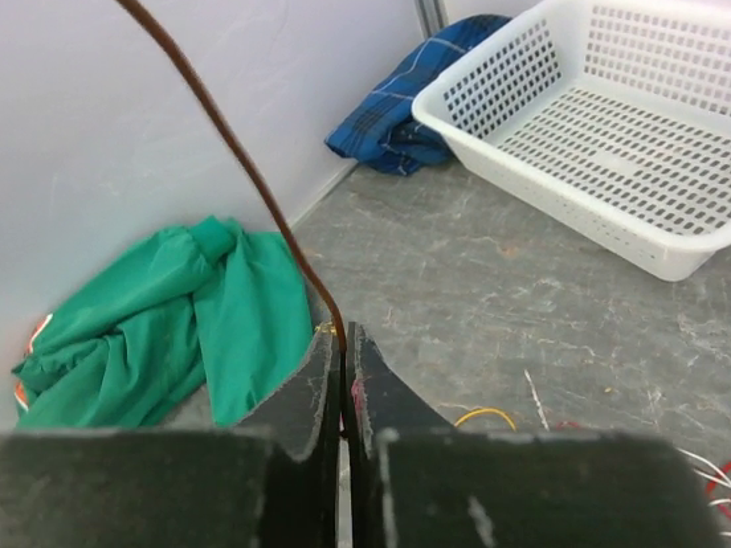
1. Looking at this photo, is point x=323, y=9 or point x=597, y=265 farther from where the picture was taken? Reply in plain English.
For point x=323, y=9 versus point x=597, y=265, the deeper object is point x=323, y=9.
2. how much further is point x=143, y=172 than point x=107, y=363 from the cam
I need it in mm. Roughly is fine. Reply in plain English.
The difference in camera distance, point x=143, y=172 minus point x=107, y=363, is 83mm.
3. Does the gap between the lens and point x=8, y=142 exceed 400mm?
yep
